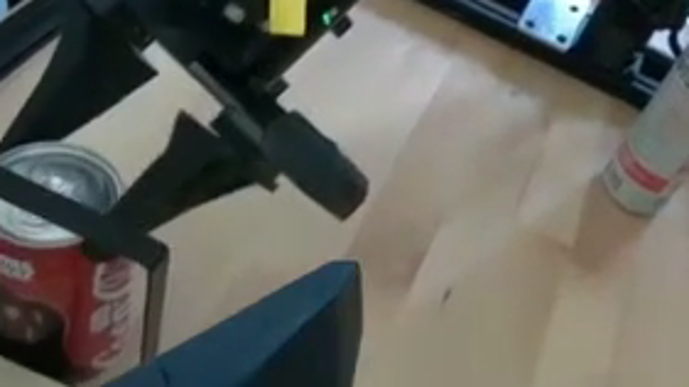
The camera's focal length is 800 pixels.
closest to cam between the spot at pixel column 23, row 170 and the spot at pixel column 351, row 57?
The spot at pixel column 23, row 170

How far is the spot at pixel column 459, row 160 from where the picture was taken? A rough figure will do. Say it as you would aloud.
Fifty-nine centimetres

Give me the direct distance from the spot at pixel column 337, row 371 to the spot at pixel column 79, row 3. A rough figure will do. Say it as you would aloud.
Thirty centimetres

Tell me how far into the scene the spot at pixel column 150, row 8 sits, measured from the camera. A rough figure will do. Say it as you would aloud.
Thirty-two centimetres

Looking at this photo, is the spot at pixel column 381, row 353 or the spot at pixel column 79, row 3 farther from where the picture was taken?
The spot at pixel column 381, row 353

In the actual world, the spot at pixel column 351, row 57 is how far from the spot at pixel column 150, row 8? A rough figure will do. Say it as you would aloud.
Thirty-three centimetres

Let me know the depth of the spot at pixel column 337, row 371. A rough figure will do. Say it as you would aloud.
Ten centimetres

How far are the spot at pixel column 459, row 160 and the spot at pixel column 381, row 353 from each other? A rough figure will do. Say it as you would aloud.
Eighteen centimetres

